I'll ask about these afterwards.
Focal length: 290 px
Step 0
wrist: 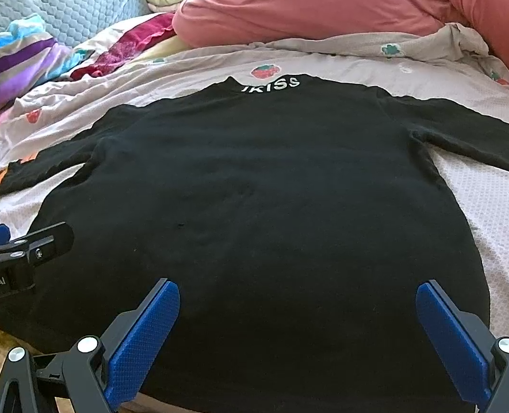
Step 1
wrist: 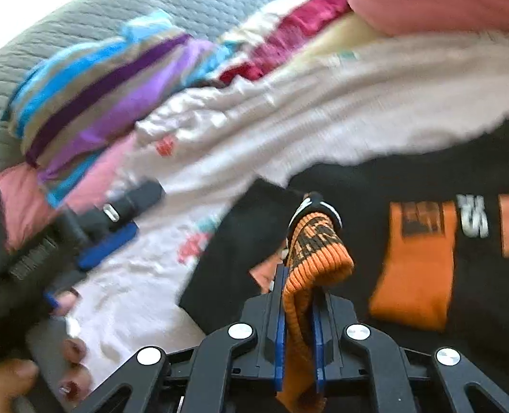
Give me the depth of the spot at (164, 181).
Roughly 19.5 in
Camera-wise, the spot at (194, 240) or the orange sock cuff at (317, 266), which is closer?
The orange sock cuff at (317, 266)
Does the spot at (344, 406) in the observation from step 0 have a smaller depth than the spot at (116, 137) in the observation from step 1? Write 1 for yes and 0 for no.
1
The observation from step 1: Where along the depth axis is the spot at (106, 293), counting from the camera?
Roughly 14.2 in
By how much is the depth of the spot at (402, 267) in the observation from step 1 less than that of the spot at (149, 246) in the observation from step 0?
2.5 in
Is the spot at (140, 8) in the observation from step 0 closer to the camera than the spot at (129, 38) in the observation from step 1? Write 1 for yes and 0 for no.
0
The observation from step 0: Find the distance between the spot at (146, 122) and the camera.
Roughly 16.4 in
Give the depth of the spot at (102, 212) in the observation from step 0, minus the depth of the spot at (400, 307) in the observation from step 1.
4.6 in
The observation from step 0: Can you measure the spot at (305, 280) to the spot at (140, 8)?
Roughly 81.5 in
